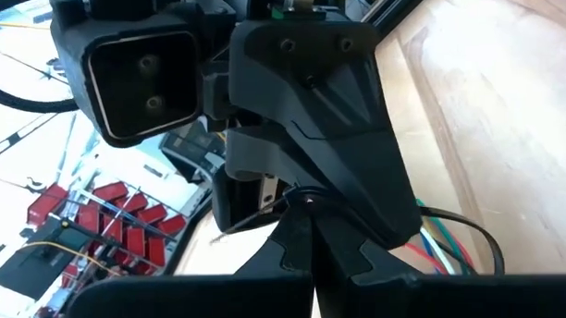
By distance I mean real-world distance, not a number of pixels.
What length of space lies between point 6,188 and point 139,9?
3.909 m

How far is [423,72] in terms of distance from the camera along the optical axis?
0.809 feet

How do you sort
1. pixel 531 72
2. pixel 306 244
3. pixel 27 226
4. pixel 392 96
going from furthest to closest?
pixel 27 226 > pixel 392 96 > pixel 531 72 > pixel 306 244

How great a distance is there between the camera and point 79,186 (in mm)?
3237

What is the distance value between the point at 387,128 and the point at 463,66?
0.141 meters

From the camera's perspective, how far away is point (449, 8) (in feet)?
0.889

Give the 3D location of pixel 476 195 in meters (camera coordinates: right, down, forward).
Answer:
(0.093, 0.017, 0.140)

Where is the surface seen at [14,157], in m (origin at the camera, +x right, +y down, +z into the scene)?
(-2.761, -0.014, 3.104)

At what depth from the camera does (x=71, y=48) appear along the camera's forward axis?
0.117 meters

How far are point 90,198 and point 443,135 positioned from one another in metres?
3.722

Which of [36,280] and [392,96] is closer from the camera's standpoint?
[392,96]

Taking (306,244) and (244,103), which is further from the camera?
(244,103)

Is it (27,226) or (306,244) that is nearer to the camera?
(306,244)

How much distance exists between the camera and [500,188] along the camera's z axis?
13.2 centimetres

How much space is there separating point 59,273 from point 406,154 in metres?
3.175

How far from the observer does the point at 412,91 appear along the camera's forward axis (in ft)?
0.807

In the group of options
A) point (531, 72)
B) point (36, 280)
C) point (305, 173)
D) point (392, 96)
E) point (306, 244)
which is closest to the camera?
point (306, 244)

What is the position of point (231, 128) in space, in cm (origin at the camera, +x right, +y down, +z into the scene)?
(-2.4, -1.4, 14.1)

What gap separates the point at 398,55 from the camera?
0.311 metres

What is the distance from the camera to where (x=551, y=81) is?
140 millimetres

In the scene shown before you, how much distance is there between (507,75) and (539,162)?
2.66 inches

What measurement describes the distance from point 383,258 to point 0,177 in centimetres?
406.4

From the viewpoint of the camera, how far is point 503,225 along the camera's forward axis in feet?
0.398
